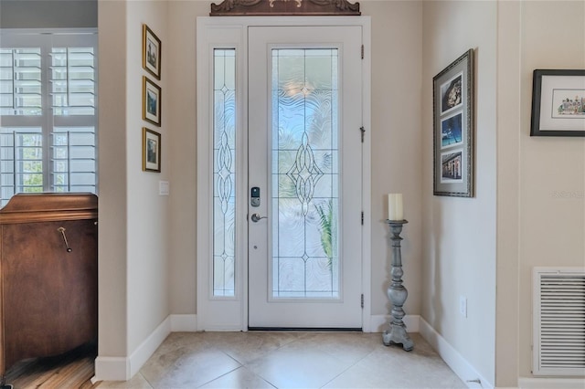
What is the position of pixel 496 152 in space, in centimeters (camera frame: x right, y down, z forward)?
(105, -21, 147)

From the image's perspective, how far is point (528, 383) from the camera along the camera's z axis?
152cm

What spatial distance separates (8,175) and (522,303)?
3.69m

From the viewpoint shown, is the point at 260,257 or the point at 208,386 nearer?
the point at 208,386

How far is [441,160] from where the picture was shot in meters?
1.97

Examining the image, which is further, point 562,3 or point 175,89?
point 175,89

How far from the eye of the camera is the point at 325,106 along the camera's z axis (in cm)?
230

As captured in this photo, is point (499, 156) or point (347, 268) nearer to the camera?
point (499, 156)

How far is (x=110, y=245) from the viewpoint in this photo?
169 cm

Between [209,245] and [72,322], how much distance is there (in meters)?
0.96

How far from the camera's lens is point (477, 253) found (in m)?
1.62

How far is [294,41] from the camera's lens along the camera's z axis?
2285mm

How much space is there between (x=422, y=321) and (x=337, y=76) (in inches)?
81.1

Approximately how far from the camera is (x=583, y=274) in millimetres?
1516

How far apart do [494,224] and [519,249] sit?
8.4 inches

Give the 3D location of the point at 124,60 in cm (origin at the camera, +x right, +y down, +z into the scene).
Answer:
(-99, -79, 169)

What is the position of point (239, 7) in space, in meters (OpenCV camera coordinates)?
(-0.42, -1.50, 2.29)

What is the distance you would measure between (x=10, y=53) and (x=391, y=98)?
3.14m

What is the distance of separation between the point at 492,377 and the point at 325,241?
1269mm

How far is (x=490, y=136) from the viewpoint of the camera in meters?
1.51

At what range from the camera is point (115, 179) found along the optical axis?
1.69 m
